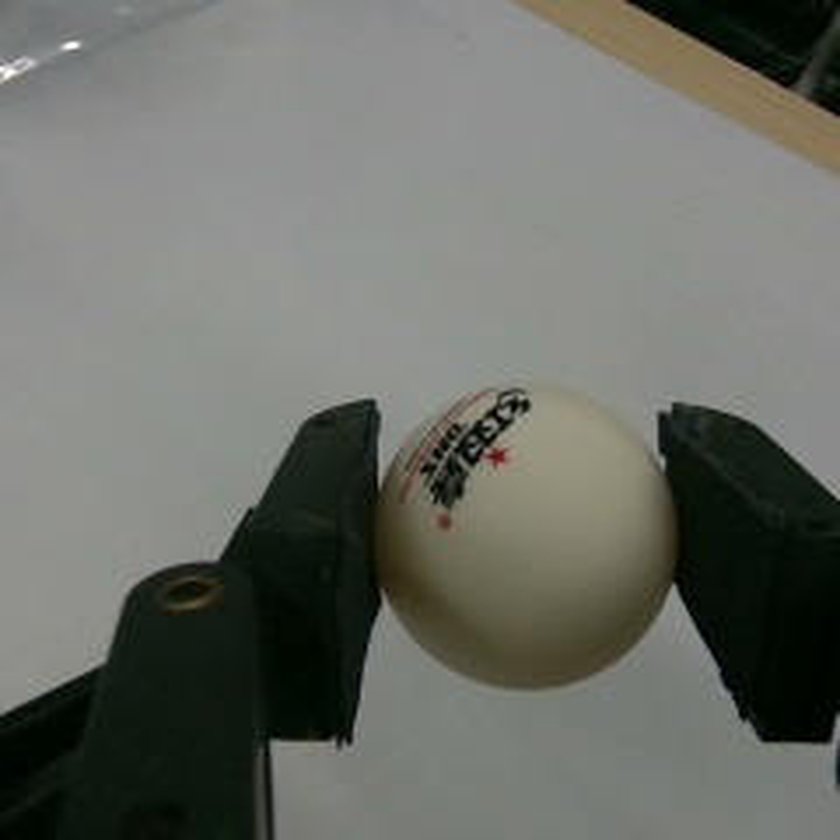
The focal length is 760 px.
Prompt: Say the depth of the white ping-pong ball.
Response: approximately 3.3in

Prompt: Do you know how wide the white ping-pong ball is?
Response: approximately 1.5in

